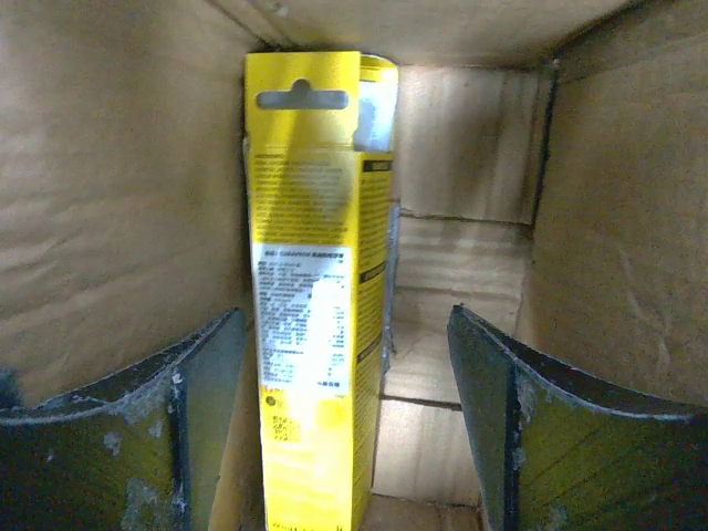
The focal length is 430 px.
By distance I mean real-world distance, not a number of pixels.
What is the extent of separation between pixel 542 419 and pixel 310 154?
0.102 metres

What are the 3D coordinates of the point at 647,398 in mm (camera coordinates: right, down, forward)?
(51, 23, 73)

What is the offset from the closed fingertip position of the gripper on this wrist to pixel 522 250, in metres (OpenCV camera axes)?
(0.075, -0.025, 0.034)

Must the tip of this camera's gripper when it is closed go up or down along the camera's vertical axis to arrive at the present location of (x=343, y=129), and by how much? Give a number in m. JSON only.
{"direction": "up", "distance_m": 0.062}

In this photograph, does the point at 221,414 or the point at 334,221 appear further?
the point at 334,221

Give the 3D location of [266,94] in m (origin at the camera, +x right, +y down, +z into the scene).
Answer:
(-0.028, -0.056, 0.139)

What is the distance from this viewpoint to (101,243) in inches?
3.61

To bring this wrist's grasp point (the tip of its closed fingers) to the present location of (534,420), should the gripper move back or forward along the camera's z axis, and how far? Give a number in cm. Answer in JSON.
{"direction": "back", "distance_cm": 6.8}

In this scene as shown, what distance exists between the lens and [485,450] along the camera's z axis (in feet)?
0.364

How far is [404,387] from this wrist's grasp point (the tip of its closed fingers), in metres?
0.071

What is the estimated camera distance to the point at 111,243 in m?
0.095

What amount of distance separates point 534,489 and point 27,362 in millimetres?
97

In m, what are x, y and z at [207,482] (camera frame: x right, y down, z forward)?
(-0.037, 0.055, 0.110)

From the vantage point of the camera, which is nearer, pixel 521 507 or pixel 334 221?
pixel 521 507

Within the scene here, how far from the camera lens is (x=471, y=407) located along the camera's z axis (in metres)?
0.122

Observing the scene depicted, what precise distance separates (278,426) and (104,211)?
106mm

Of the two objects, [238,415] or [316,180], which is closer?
[316,180]

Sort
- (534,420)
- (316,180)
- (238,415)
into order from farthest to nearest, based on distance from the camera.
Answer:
(238,415)
(316,180)
(534,420)

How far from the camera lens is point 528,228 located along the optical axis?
0.181m

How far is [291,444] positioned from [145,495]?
9.5 centimetres

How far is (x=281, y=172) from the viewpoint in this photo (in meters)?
0.143

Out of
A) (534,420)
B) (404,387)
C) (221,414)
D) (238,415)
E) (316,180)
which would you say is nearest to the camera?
(534,420)

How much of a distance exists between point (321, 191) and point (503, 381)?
0.082 metres

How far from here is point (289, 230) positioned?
147mm

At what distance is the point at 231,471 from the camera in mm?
162

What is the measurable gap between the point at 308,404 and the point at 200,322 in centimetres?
5.4

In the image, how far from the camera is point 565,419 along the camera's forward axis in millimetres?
70
